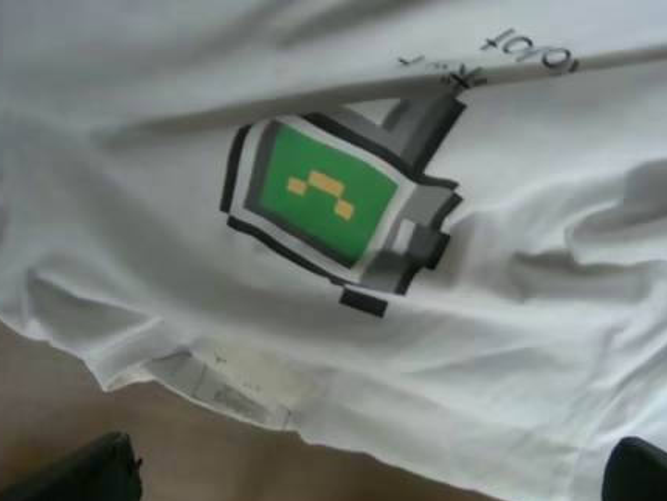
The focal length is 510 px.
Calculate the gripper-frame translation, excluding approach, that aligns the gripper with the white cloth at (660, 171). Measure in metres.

Right: 0.124 m, then up: 0.023 m

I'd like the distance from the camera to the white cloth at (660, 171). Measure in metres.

0.217 m

